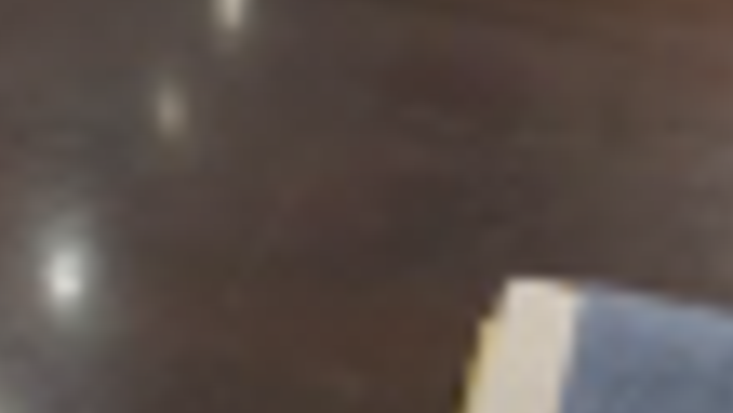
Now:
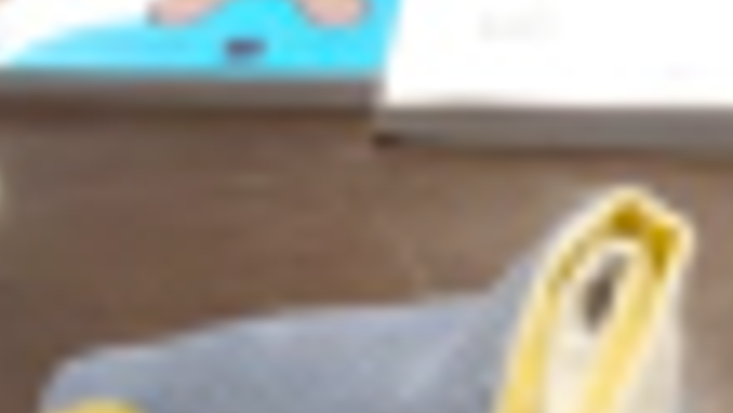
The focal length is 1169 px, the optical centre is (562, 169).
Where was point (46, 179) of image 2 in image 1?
out of view
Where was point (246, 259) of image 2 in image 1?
out of view
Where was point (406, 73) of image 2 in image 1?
out of view
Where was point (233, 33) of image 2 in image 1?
out of view
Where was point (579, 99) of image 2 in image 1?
out of view
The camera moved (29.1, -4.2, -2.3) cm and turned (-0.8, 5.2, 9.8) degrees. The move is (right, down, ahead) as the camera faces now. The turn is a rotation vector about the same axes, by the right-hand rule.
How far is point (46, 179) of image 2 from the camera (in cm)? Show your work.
Match in image 1: out of view, so can't triangulate
Depth by eye ≈ 36.8 cm
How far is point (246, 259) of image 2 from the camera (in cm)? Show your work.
Match in image 1: out of view, so can't triangulate
Depth by eye ≈ 34.7 cm
